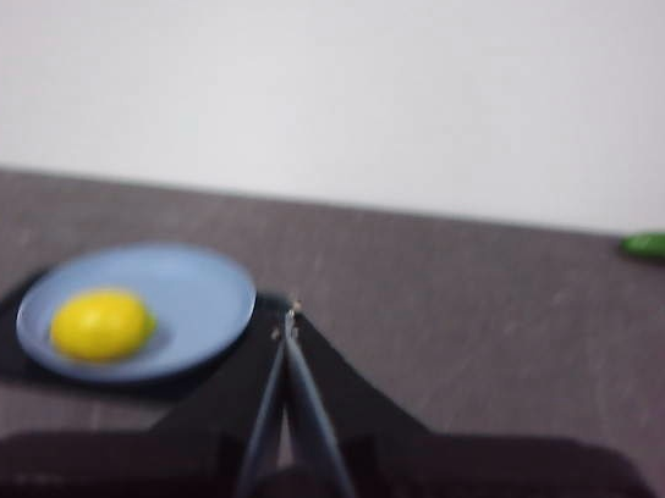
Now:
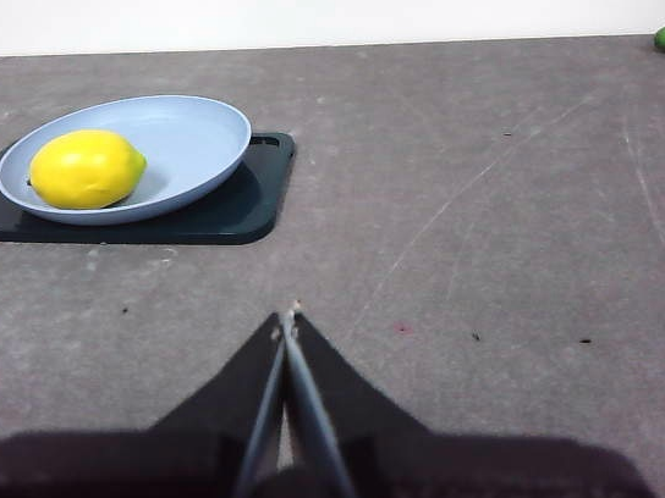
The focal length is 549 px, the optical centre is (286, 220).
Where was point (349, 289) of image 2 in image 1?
hidden
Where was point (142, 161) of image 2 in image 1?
[153, 324]
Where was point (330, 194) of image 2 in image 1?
hidden
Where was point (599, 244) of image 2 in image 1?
hidden
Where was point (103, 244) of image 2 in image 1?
[107, 400]
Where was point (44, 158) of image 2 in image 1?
[66, 315]
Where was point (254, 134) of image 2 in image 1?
[257, 298]
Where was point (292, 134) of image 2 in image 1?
[291, 298]
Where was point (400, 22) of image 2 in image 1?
[395, 193]
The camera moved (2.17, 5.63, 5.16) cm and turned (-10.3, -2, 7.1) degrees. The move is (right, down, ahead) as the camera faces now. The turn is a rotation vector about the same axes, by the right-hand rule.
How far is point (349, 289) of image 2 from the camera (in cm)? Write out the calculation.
In image 1: hidden, so can't triangulate
Depth by eye ≈ 32.6 cm
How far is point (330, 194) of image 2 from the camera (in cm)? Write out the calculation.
In image 1: hidden, so can't triangulate
Depth by eye ≈ 41.9 cm
